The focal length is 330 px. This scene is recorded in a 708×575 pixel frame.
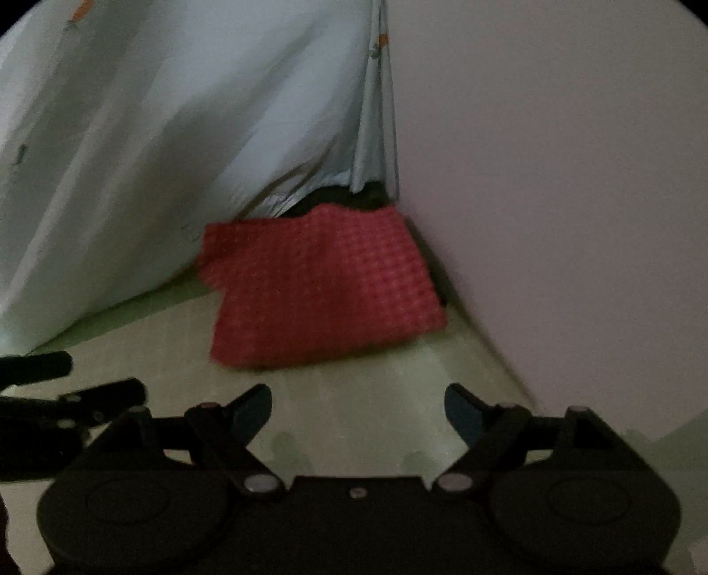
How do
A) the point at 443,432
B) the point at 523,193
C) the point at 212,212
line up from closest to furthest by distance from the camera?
the point at 523,193 → the point at 443,432 → the point at 212,212

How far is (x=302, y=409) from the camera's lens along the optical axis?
0.890 feet

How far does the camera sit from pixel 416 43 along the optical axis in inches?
9.29

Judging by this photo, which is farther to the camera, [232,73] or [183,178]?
[183,178]

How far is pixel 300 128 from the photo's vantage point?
332 mm

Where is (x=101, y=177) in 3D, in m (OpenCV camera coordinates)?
(-0.302, -0.150, 0.272)

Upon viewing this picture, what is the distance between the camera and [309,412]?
26.9cm

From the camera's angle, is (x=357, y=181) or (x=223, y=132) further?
(x=357, y=181)

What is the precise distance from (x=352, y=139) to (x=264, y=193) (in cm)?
13.0

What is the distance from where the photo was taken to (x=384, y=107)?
13.04 inches

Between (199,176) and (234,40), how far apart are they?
16.6 centimetres

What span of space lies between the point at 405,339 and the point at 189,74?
0.359 metres

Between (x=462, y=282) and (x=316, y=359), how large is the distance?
6.32 inches

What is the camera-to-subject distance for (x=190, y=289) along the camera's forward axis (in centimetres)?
42.5

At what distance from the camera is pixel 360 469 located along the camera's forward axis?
226 millimetres

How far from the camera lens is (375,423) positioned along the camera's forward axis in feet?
0.836

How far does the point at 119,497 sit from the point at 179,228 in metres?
0.399

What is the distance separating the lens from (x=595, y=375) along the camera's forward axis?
6.56 inches

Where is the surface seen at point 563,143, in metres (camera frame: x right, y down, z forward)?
(0.117, -0.094, 0.147)

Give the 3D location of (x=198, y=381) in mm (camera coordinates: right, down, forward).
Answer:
(-166, 76, 302)

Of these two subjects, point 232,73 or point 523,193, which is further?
point 232,73

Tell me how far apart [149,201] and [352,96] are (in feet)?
0.883

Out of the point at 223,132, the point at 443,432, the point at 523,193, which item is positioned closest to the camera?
the point at 523,193
